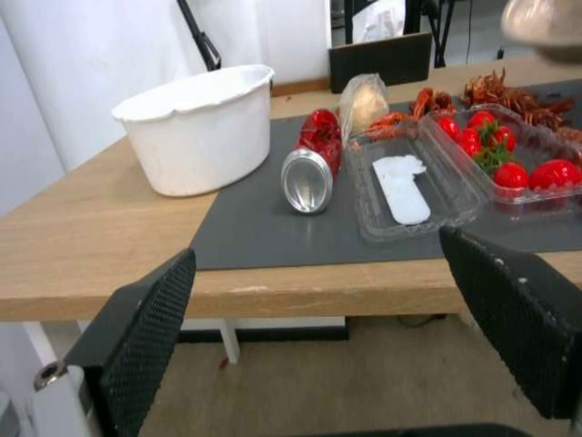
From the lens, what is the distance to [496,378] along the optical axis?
3.175 feet

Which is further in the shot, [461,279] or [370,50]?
[370,50]

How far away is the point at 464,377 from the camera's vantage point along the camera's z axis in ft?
3.219

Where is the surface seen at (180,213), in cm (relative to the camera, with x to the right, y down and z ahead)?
(-14.0, -0.9, 37.9)

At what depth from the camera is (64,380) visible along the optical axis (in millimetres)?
60

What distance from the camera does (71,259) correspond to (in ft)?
1.112

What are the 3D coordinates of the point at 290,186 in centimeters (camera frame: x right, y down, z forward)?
(0.0, -3.0, 31.9)

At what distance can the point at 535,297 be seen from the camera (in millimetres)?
76

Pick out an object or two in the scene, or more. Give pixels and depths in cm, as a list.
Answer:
- red soda can (314, 158): 29.7 cm

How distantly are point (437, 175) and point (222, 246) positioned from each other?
23.9cm

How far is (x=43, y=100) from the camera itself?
0.959 metres

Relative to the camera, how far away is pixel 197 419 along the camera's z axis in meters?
1.012

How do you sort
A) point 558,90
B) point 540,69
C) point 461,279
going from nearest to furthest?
1. point 461,279
2. point 558,90
3. point 540,69

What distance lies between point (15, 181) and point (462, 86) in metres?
1.203

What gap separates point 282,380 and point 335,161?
0.858 meters

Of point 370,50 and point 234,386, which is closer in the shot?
point 370,50

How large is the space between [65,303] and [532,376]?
35.7cm

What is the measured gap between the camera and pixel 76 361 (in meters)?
0.066
